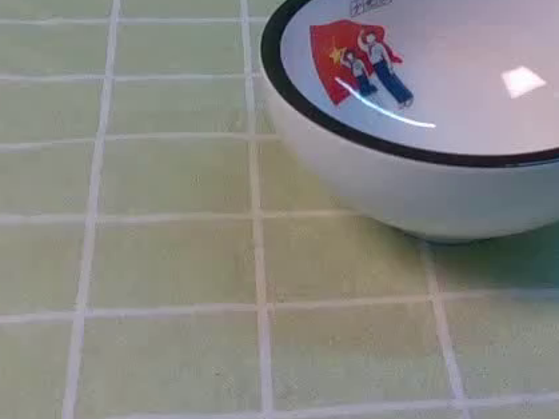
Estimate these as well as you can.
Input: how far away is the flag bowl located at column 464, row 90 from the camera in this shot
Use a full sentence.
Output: Looking through the camera, the flag bowl located at column 464, row 90 is about 0.374 m away.
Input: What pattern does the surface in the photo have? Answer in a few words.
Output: A grid of square tiles with pale lines
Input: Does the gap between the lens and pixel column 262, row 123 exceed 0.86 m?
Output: no
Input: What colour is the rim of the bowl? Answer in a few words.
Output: Black
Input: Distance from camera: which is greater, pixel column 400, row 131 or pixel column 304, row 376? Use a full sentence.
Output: Of pixel column 400, row 131 and pixel column 304, row 376, the one farther from the camera is pixel column 400, row 131.
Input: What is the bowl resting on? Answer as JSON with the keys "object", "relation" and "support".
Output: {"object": "bowl", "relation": "on", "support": "tiled surface"}
